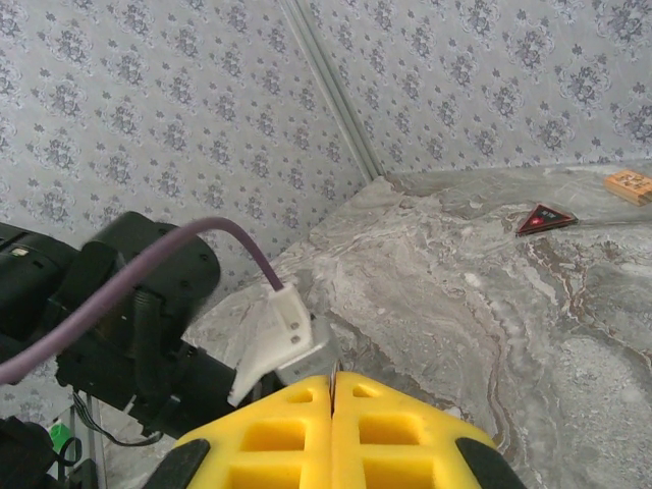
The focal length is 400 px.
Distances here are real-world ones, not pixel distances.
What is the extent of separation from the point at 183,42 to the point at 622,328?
78.2 cm

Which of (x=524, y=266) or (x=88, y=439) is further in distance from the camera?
(x=88, y=439)

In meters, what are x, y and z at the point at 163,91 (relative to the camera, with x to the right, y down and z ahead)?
(-0.297, -0.279, 0.716)

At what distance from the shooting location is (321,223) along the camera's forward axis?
84.8cm

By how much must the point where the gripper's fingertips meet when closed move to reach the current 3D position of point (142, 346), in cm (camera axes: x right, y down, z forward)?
(-10.2, 2.0, 12.2)

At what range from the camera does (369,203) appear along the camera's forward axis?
0.810 m

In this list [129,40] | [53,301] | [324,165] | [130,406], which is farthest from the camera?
[324,165]

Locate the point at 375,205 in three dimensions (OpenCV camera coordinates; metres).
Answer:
(0.095, -0.078, 0.785)

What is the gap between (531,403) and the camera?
0.305 meters

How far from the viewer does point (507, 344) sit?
360mm

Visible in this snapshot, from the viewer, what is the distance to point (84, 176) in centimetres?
66.3

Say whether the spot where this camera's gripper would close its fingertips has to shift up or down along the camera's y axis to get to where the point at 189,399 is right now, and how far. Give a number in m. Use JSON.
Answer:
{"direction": "down", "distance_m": 0.062}

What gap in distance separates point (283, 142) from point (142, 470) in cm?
63.3

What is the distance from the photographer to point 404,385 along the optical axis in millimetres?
379

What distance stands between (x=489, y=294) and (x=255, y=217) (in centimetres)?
53.1

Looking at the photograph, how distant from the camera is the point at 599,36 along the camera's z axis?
47.9 centimetres

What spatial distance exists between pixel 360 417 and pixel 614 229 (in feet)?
1.502

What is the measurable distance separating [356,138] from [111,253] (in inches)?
30.95

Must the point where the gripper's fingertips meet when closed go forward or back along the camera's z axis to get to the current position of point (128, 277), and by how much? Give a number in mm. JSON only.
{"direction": "forward", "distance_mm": 102}

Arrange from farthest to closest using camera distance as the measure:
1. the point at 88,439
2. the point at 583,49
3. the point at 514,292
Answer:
the point at 88,439 → the point at 583,49 → the point at 514,292

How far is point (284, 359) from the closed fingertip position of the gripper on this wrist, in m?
0.161

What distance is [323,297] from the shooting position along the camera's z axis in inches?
23.12

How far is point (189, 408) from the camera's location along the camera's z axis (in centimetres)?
24.8

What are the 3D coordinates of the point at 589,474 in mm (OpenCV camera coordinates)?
(166, 145, 249)

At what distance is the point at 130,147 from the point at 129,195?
0.276 feet

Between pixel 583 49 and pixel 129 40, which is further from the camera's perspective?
pixel 129 40

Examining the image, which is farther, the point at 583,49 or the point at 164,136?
the point at 164,136
